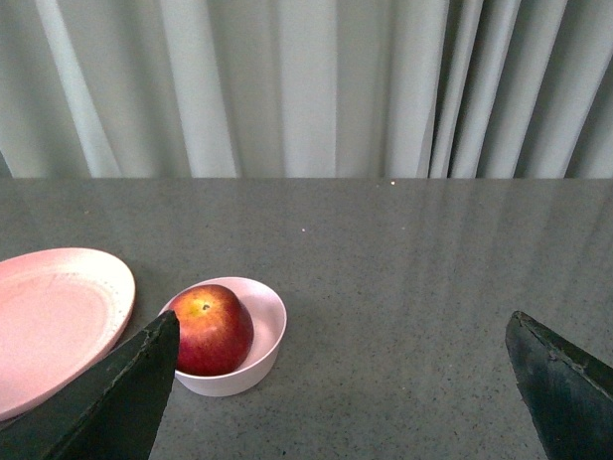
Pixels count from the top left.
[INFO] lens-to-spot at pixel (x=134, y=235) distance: 559 millimeters
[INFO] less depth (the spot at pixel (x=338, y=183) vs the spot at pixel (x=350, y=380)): the spot at pixel (x=350, y=380)
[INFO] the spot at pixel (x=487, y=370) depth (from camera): 366 millimeters
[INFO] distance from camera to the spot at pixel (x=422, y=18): 554 millimeters
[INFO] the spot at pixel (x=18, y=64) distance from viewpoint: 630 millimeters
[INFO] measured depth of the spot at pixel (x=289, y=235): 554 millimeters
